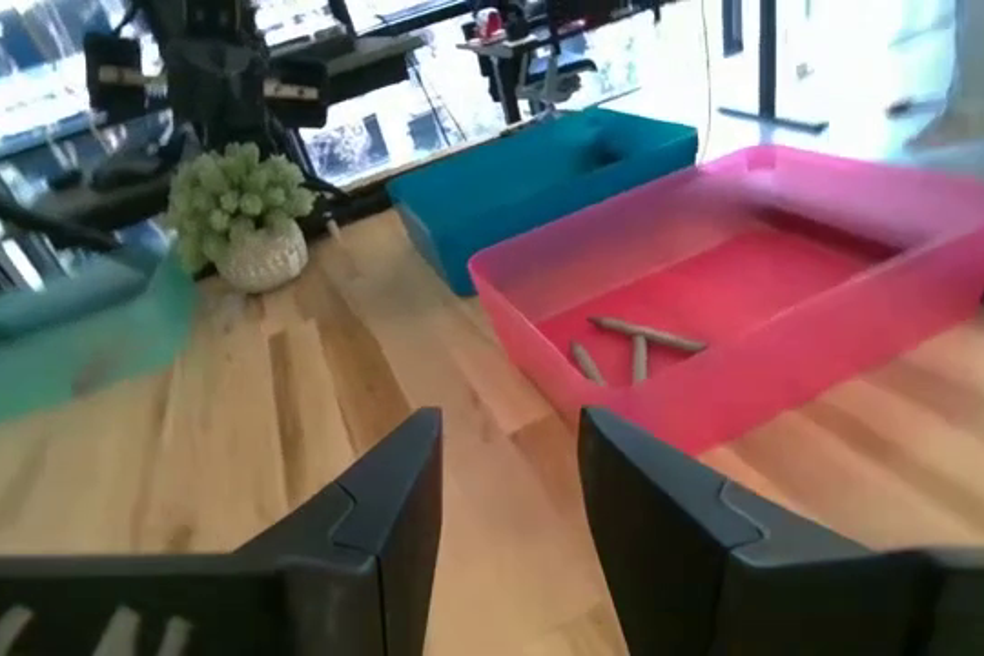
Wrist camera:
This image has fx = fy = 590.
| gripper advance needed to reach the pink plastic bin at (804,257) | 31.0 centimeters. |
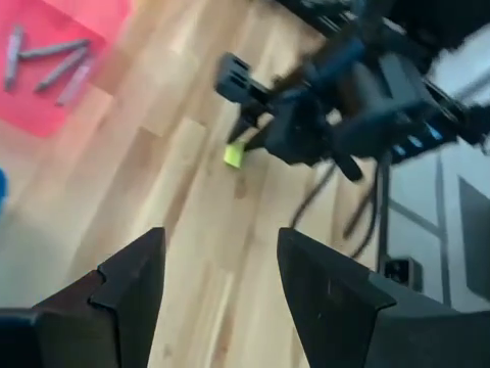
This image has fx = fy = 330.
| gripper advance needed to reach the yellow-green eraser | 35.1 centimeters. |
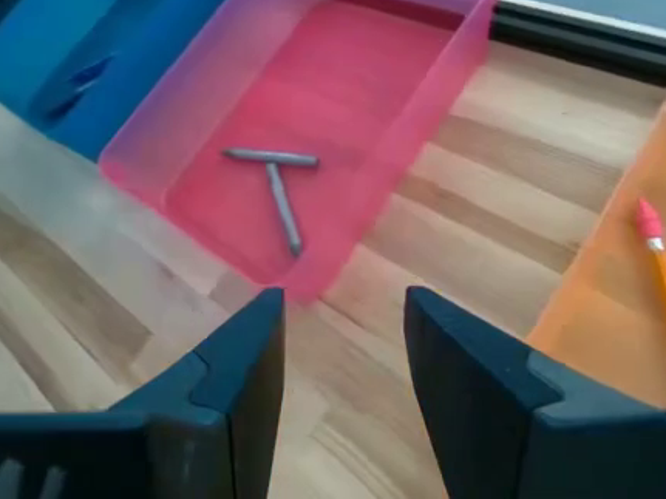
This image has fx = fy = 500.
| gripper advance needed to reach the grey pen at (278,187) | 26.0 centimeters. |
